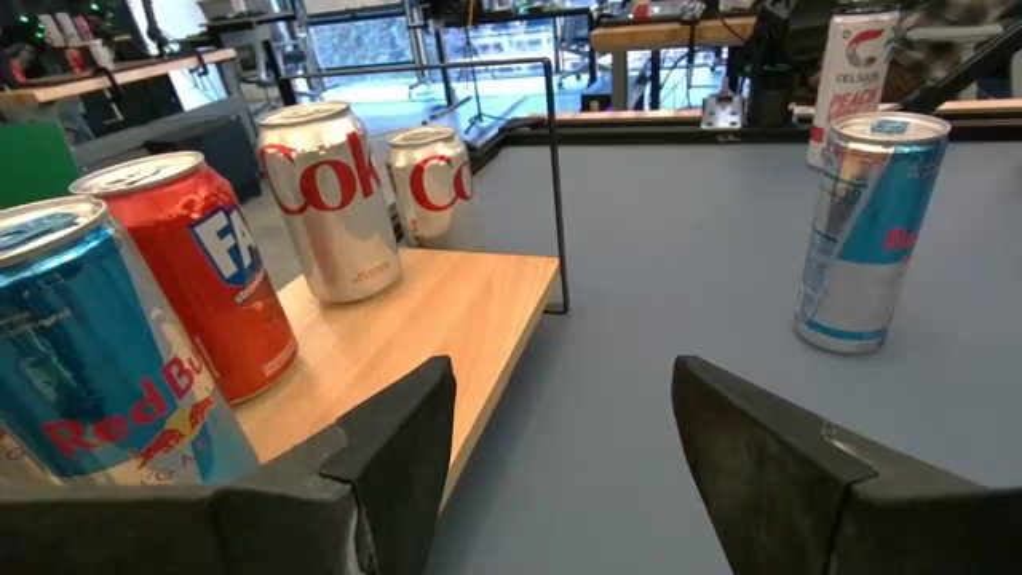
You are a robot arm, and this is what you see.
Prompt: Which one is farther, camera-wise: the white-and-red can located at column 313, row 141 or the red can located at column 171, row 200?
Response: white-and-red can

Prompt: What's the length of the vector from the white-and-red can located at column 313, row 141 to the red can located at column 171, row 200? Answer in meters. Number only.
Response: 0.093

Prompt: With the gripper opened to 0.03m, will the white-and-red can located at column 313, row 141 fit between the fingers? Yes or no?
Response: no

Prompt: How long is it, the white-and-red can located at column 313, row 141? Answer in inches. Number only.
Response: 5.0

